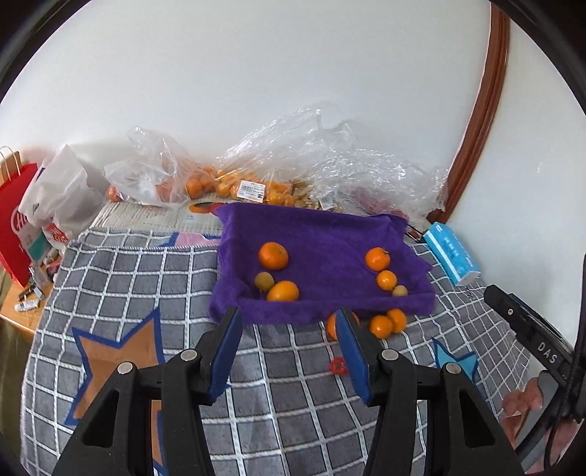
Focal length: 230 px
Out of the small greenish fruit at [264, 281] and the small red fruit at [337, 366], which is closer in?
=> the small red fruit
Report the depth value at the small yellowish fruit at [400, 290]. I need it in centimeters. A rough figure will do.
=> about 32 cm
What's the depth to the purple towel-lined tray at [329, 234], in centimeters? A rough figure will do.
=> about 42 cm
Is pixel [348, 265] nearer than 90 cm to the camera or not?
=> yes
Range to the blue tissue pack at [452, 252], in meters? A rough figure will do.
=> about 0.41 m
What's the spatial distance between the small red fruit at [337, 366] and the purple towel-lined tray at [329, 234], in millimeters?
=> about 256 mm
